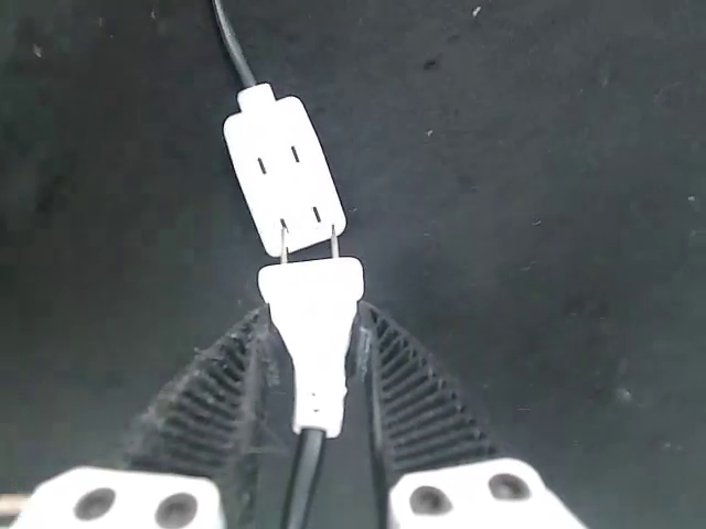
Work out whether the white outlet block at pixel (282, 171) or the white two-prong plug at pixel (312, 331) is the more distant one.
The white outlet block
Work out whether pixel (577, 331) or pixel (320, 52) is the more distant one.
Pixel (577, 331)
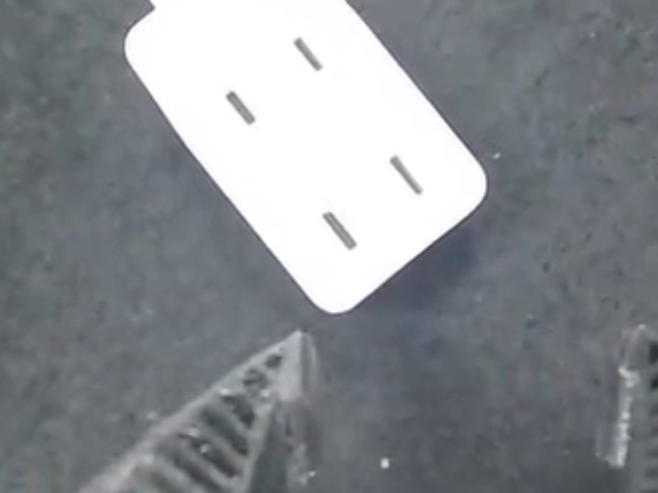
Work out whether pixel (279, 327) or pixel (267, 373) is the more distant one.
Pixel (279, 327)
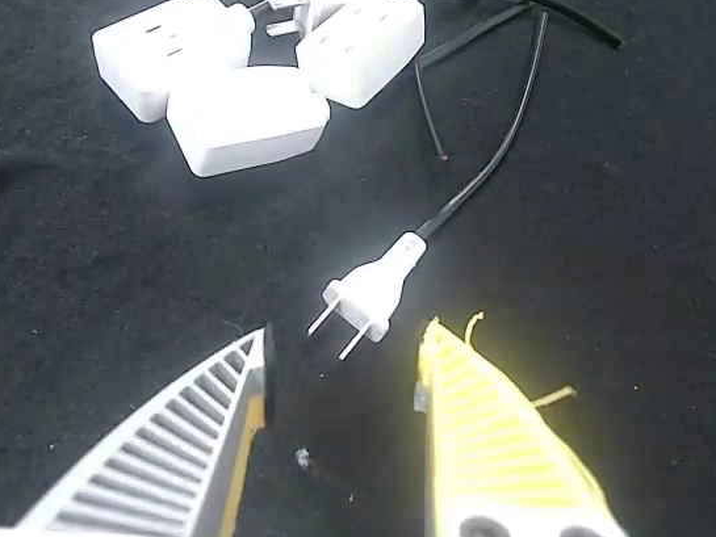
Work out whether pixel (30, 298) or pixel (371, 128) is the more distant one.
Pixel (371, 128)
